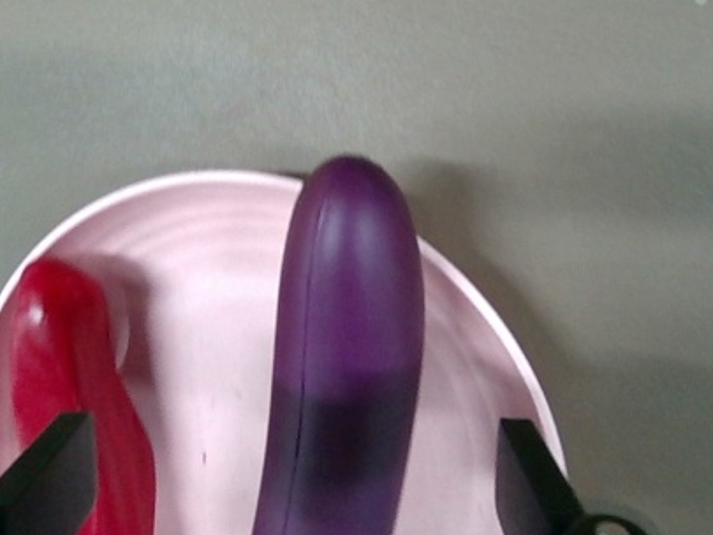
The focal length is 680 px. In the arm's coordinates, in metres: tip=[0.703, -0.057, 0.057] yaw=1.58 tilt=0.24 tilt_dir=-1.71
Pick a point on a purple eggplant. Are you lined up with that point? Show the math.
Purple eggplant: at (337, 386)
Spot straight below the gripper: (297, 457)
Gap right in the image ~ 0.011 m
Gap up in the image ~ 0.019 m
Image right, in the arm's axes = (cos(yaw), sin(yaw)) = (cos(1.58), sin(1.58)) = (-0.009, 1.000)
Image up, in the arm's axes = (-sin(yaw), cos(yaw)) = (-1.000, -0.009)
Move = gap right * image right + gap up * image up = 0.011 * (-0.009, 1.000) + 0.019 * (-1.000, -0.009) = (-0.019, 0.011) m
Goal = tip + move = (0.703, -0.057) + (-0.019, 0.011) = (0.684, -0.046) m
Distance to move = sqrt((-0.019)**2 + 0.011**2) = 0.022 m
Lined up (within 0.02 m)? 0.022 >= 0.02, so no
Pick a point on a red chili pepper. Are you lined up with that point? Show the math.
Red chili pepper: at (129, 491)
Spot straight below the gripper: (297, 457)
Gap right in the image ~ -0.068 m
Gap up in the image ~ -0.032 m
Image right, in the arm's axes = (cos(yaw), sin(yaw)) = (cos(1.58), sin(1.58)) = (-0.009, 1.000)
Image up, in the arm's axes = (-sin(yaw), cos(yaw)) = (-1.000, -0.009)
Move = gap right * image right + gap up * image up = -0.068 * (-0.009, 1.000) + (-0.032) * (-1.000, -0.009) = (0.033, -0.068) m
Goal = tip + move = (0.703, -0.057) + (0.033, -0.068) = (0.736, -0.125) m
Distance to move = sqrt(0.033**2 + (-0.068)**2) = 0.076 m
Lined up (within 0.02 m)? 0.076 >= 0.02, so no
